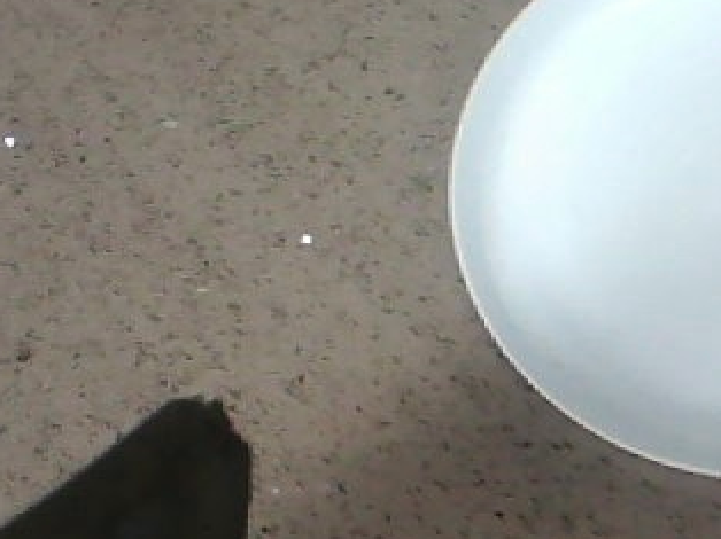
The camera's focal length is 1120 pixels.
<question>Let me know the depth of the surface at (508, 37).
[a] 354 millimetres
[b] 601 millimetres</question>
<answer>a</answer>
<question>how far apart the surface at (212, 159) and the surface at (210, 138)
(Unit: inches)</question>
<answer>0.3 inches.</answer>
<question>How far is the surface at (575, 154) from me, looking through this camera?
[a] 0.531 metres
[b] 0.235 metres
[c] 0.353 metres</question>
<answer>c</answer>
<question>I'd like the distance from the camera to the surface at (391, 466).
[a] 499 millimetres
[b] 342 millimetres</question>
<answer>b</answer>
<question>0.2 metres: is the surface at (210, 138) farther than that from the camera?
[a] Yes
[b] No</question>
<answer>a</answer>
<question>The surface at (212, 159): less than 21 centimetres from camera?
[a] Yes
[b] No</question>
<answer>b</answer>
